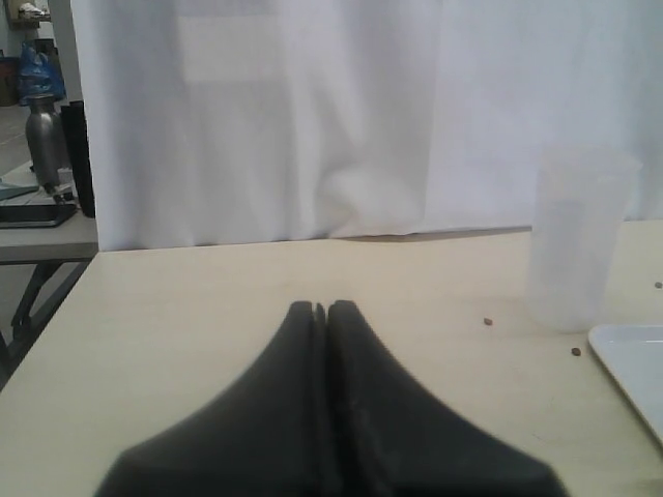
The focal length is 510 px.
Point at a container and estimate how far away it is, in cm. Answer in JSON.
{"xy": [575, 243], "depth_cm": 46.7}
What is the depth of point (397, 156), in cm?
67.2
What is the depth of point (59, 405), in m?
0.435
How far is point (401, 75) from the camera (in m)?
0.631
